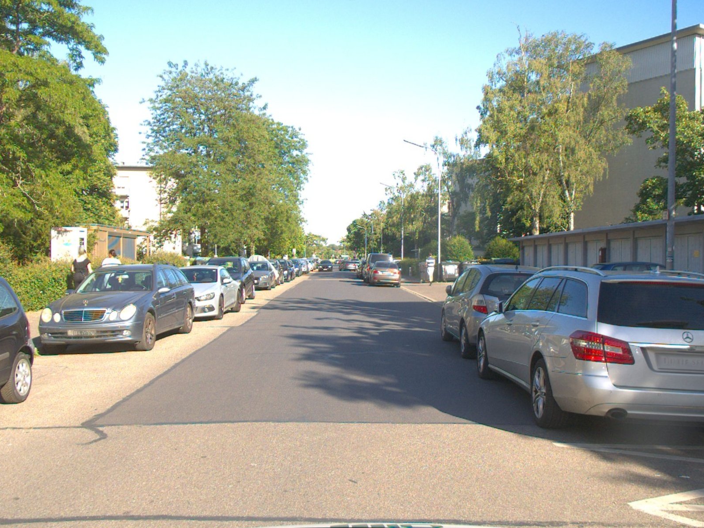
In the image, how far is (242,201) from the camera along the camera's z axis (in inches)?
2593

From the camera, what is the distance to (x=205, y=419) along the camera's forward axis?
6.97m

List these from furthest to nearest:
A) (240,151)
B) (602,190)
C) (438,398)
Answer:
(240,151) → (602,190) → (438,398)

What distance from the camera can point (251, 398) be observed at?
310 inches

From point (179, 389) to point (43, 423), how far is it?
6.27 ft

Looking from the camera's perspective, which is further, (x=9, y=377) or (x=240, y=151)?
(x=240, y=151)

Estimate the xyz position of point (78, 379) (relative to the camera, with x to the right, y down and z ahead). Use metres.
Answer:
(-3.64, 1.47, 9.44)

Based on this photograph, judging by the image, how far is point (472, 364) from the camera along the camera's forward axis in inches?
433

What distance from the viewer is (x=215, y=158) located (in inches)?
2539

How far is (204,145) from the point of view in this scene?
2425 inches

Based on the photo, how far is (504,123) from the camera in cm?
4743

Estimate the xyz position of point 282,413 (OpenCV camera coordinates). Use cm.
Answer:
(-71, 145, 726)

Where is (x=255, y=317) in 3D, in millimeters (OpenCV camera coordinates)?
(-2593, 1378, 19174)

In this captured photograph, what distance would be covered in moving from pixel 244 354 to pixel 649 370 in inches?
286

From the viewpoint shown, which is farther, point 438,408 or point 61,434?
point 438,408

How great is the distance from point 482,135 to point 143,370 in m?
38.5

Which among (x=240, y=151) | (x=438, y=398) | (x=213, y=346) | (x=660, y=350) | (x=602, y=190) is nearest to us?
(x=660, y=350)

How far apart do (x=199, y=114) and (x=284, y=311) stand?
149 ft

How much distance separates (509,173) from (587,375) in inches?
1725

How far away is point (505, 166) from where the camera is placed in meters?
46.8

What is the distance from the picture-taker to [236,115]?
62.1 metres

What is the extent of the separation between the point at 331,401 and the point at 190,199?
178ft

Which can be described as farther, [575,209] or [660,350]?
[575,209]
